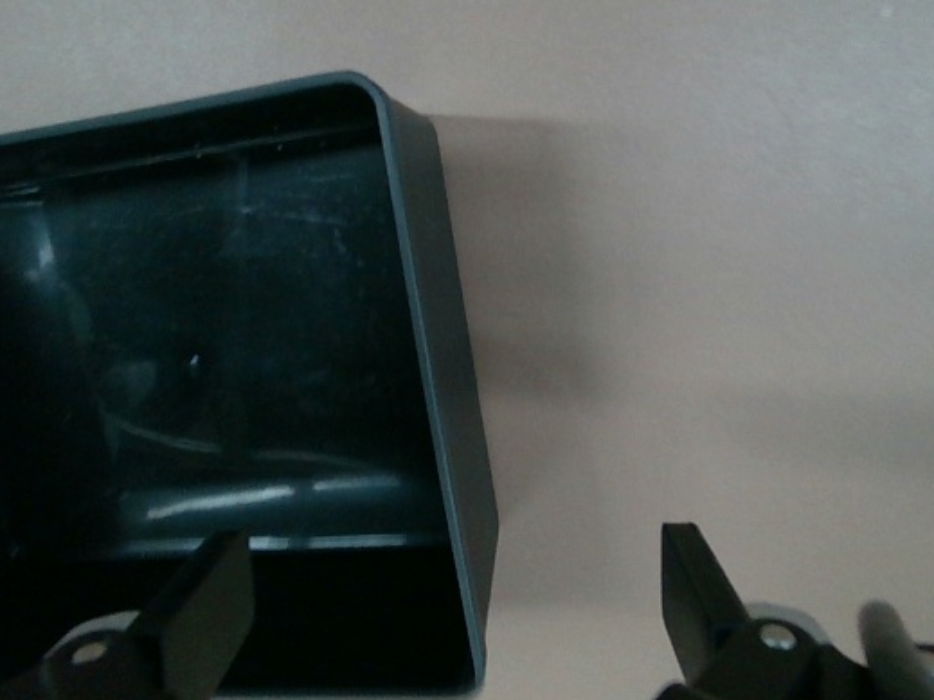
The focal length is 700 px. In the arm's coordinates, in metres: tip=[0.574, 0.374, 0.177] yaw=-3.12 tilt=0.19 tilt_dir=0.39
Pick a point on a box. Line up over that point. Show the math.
Box: at (197, 317)
Going straight down, the gripper lands at: (543, 340)
Gap right in the picture ≈ -0.177 m
Gap up in the picture ≈ 0.008 m
Picture right, in the arm's axes = (cos(yaw), sin(yaw)) = (cos(-3.12), sin(-3.12)) = (-1.000, -0.022)
Picture up, in the arm's axes = (-sin(yaw), cos(yaw)) = (0.022, -1.000)
Move = gap right · picture right + gap up · picture up = -0.177 · (-1.000, -0.022) + 0.008 · (0.022, -1.000) = (0.177, -0.004) m
Target = tip + move = (0.574, 0.374) + (0.177, -0.004) = (0.751, 0.370) m
Length of the move = √(0.177² + (-0.004)²) = 0.177 m
Lined up to begin with (within 0.02 m)? 0.177 ≥ 0.02, so no
